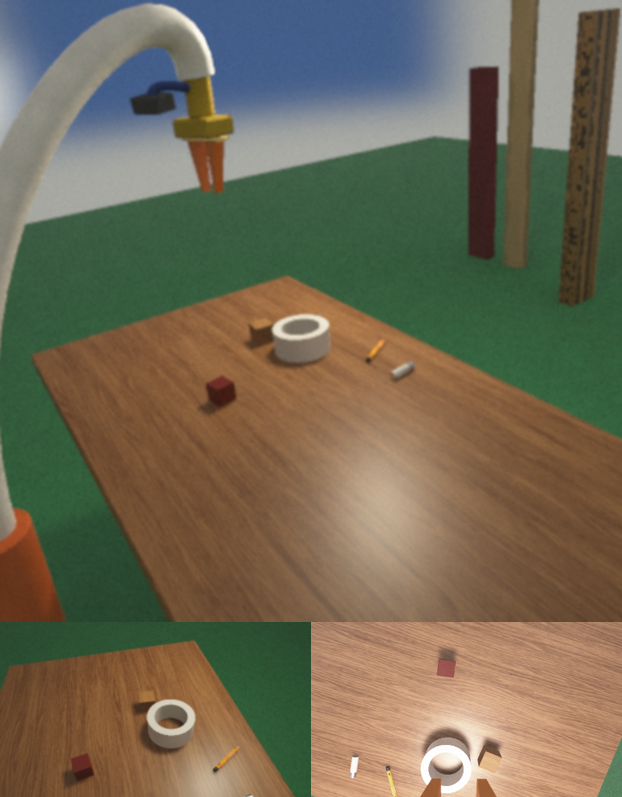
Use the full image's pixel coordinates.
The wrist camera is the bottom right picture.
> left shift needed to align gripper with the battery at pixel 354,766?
Yep
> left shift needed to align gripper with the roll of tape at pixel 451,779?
Yep
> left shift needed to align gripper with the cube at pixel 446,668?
Yep
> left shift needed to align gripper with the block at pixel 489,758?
Nope
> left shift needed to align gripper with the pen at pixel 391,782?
Yep
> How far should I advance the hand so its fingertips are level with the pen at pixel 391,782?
Approx. 327 millimetres
